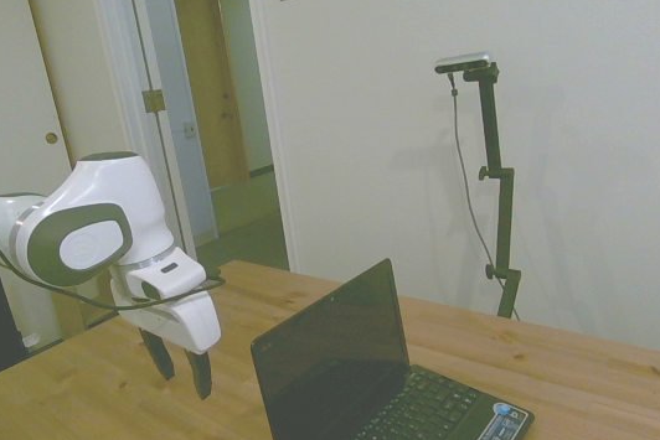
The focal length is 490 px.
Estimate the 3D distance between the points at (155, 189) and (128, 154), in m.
0.053
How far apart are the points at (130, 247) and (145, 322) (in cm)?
15.3
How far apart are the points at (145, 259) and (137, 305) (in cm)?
10.6
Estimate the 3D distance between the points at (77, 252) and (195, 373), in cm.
23.7
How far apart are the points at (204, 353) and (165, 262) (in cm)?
13.8
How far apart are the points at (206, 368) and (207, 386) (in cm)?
2.9
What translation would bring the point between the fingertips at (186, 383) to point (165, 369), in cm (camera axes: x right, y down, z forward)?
-3.6, -1.3, 1.8
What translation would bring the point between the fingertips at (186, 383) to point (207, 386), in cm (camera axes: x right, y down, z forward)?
3.7, -0.9, -3.3
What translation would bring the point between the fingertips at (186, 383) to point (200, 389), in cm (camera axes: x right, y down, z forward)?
2.9, -0.7, -4.3
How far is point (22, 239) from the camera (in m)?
0.508
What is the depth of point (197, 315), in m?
0.590
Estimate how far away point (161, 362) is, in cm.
71.6
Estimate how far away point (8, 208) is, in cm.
56.5
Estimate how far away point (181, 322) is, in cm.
59.9
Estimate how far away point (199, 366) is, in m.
0.647
